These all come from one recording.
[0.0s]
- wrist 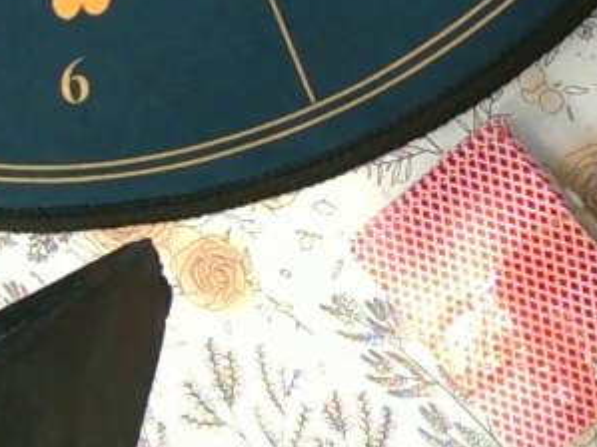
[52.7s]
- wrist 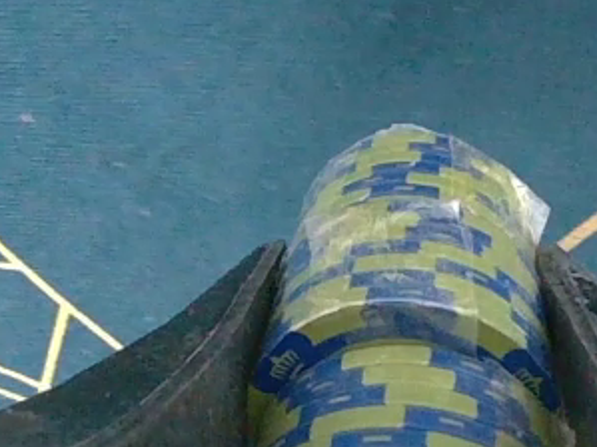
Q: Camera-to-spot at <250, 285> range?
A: 12.0 centimeters, roughly.
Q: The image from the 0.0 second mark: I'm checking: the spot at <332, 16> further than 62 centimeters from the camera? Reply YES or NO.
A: NO
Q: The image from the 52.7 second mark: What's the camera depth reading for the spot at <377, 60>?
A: It's about 19.2 centimeters away.
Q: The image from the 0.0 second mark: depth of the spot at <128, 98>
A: The camera is 32.1 centimeters from the spot at <128, 98>.
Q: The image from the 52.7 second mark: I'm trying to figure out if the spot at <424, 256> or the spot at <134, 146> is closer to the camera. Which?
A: Going with the spot at <424, 256>.
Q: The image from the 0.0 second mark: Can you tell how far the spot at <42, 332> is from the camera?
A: It's 10.8 centimeters away.
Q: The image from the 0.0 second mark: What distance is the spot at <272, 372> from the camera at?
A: It's about 31.9 centimeters away.
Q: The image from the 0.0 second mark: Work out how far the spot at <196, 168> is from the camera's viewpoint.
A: 31.5 centimeters or so.
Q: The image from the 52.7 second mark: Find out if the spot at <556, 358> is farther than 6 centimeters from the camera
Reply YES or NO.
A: YES
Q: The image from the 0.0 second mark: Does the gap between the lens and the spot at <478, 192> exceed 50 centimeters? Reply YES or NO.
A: NO
